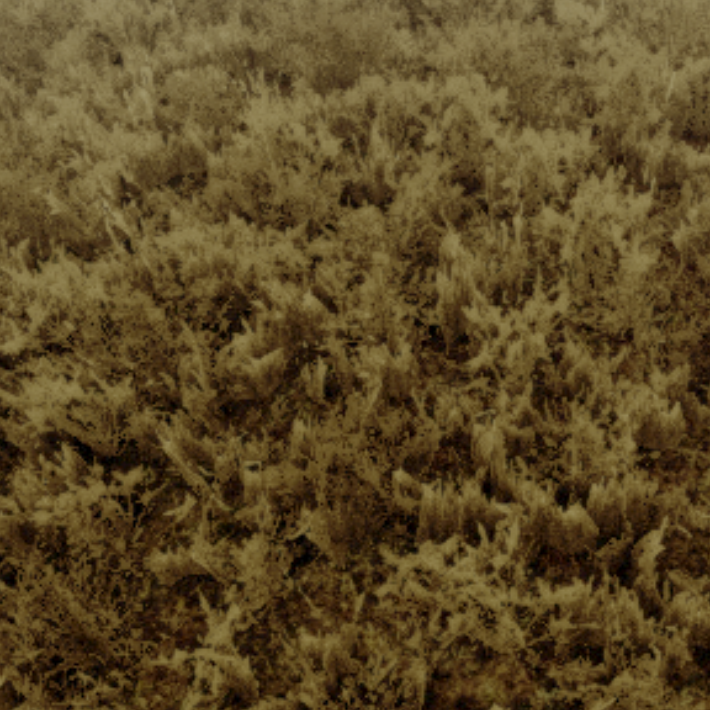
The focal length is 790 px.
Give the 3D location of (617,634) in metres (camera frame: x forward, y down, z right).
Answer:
(2.52, 0.89, 0.85)

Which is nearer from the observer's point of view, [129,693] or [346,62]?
[129,693]

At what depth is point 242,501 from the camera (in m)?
3.54

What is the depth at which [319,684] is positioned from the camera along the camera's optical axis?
273 cm

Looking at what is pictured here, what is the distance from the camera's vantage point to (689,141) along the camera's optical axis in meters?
4.70

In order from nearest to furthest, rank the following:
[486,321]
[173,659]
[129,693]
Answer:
[173,659]
[129,693]
[486,321]

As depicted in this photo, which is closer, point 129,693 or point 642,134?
point 129,693

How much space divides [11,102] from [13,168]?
135 centimetres

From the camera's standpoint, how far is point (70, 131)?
526cm

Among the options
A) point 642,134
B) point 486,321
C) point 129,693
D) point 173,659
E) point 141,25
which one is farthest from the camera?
point 141,25

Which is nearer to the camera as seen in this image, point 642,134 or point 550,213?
point 550,213

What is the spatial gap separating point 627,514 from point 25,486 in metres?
2.30

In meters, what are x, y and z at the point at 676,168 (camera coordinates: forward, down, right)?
(4.36, -1.11, 1.91)

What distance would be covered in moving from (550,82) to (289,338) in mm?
2284

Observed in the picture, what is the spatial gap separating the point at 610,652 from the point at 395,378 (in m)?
1.49

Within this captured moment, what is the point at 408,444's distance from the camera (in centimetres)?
328

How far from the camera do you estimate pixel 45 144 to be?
4.87 metres

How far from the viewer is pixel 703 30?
14.9ft

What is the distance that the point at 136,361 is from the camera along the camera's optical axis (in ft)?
11.7

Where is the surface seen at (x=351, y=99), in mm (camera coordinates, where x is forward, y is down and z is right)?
(4871, -1611, -4)

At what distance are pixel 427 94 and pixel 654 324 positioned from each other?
1.92 metres

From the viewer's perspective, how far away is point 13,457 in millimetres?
3932

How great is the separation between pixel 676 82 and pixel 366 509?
10.3 ft
